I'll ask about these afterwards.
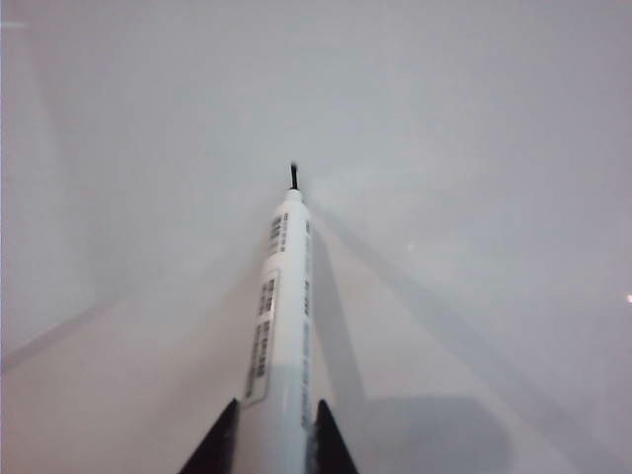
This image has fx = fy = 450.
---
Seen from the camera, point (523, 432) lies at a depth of 17.9cm.
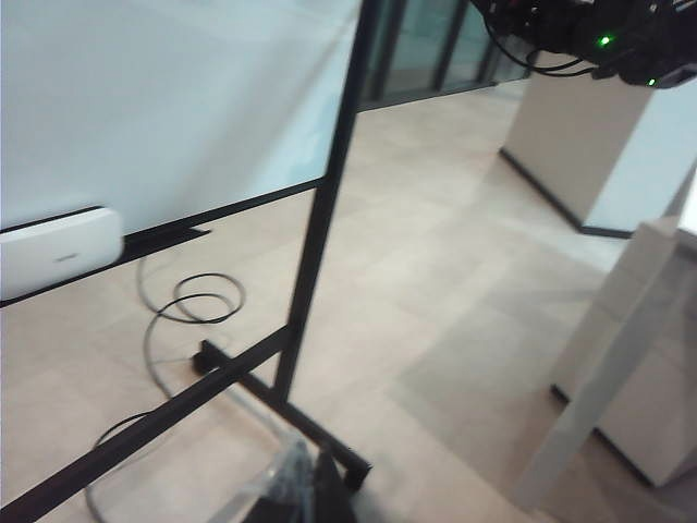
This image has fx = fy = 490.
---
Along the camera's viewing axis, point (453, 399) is 143.8cm out.
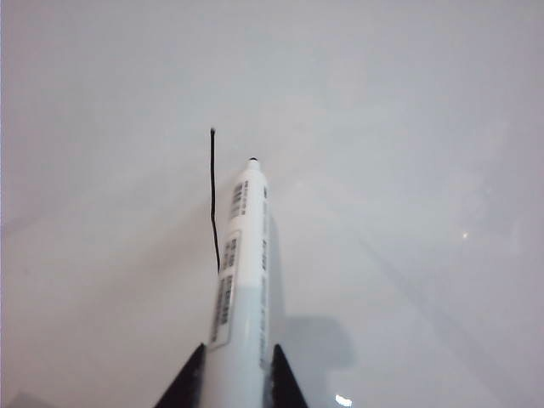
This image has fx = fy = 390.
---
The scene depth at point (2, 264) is 38.4cm.
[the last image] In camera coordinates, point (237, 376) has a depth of 8.4cm.
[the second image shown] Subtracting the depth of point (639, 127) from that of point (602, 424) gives -98.2cm.
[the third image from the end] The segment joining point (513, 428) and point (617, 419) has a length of 3.7cm.
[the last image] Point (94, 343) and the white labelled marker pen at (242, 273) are 33.7cm apart.
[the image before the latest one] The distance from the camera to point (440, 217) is 248.0cm.
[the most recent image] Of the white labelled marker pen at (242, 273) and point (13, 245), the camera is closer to the white labelled marker pen at (242, 273).
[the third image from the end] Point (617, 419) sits 16.6cm from the camera.
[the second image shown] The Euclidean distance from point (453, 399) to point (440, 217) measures 122.2cm.
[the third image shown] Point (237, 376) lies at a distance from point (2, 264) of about 40.0cm.
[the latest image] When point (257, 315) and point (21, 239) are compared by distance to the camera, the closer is point (257, 315).
